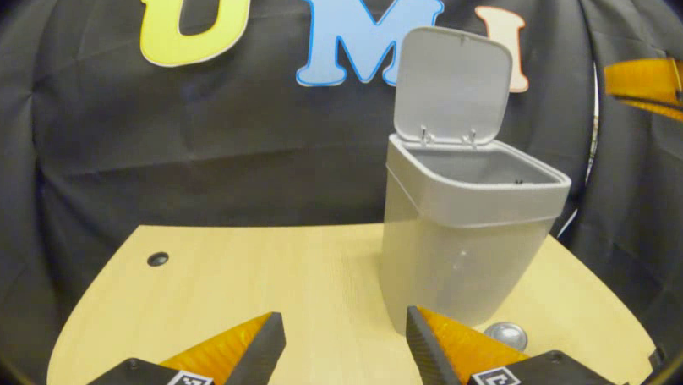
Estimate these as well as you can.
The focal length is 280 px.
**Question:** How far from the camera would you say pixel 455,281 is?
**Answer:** ~30.2cm

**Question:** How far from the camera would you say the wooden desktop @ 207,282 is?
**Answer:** ~48.9cm

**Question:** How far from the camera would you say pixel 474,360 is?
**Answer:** ~7.8cm

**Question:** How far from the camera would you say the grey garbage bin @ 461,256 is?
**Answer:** ~28.2cm

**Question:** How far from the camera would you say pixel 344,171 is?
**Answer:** ~71.2cm

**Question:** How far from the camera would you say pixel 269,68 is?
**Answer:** ~58.0cm

